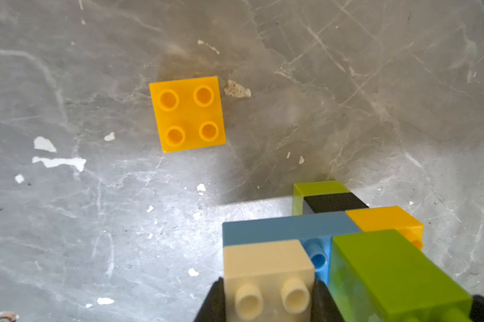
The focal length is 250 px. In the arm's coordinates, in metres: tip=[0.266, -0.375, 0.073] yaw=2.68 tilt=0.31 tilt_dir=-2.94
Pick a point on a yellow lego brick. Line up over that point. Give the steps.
Yellow lego brick: pixel (186, 100)
Going straight down, the gripper lands at: (263, 297)
Offset right in the image ~ -0.024 m
Offset up in the image ~ 0.065 m
Image right, in the arm's axes = (cos(yaw), sin(yaw)) = (cos(2.68), sin(2.68)) = (-0.895, 0.445)
Image up, in the arm's axes = (-sin(yaw), cos(yaw)) = (-0.445, -0.895)
Move = offset right * image right + offset up * image up = -0.024 * (-0.895, 0.445) + 0.065 * (-0.445, -0.895) = (-0.007, -0.069) m
Target = tip + move = (0.266, -0.375) + (-0.007, -0.069) = (0.259, -0.444) m
Length of the move = sqrt((-0.007)**2 + (-0.069)**2) = 0.069 m
Lined up to begin with (within 0.02 m)? 0.069 >= 0.02, so no
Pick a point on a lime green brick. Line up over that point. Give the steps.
Lime green brick: pixel (398, 298)
Going straight down, the gripper lands at: (263, 297)
Offset right in the image ~ 0.038 m
Offset up in the image ~ 0.011 m
Image right, in the arm's axes = (cos(yaw), sin(yaw)) = (cos(2.68), sin(2.68)) = (-0.895, 0.445)
Image up, in the arm's axes = (-sin(yaw), cos(yaw)) = (-0.445, -0.895)
Move = offset right * image right + offset up * image up = 0.038 * (-0.895, 0.445) + 0.011 * (-0.445, -0.895) = (-0.039, 0.007) m
Target = tip + move = (0.266, -0.375) + (-0.039, 0.007) = (0.227, -0.368) m
Length of the move = sqrt((-0.039)**2 + 0.007**2) = 0.040 m
Lined up to begin with (within 0.02 m)? 0.040 >= 0.02, so no
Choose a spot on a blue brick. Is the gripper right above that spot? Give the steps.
Blue brick: pixel (312, 229)
Going straight down, the gripper lands at: (263, 297)
Offset right in the image ~ 0.027 m
Offset up in the image ~ 0.012 m
Image right, in the arm's axes = (cos(yaw), sin(yaw)) = (cos(2.68), sin(2.68)) = (-0.895, 0.445)
Image up, in the arm's axes = (-sin(yaw), cos(yaw)) = (-0.445, -0.895)
Move = offset right * image right + offset up * image up = 0.027 * (-0.895, 0.445) + 0.012 * (-0.445, -0.895) = (-0.030, 0.001) m
Target = tip + move = (0.266, -0.375) + (-0.030, 0.001) = (0.236, -0.374) m
Length of the move = sqrt((-0.030)**2 + 0.001**2) = 0.030 m
Lined up (within 0.02 m)? 0.030 >= 0.02, so no
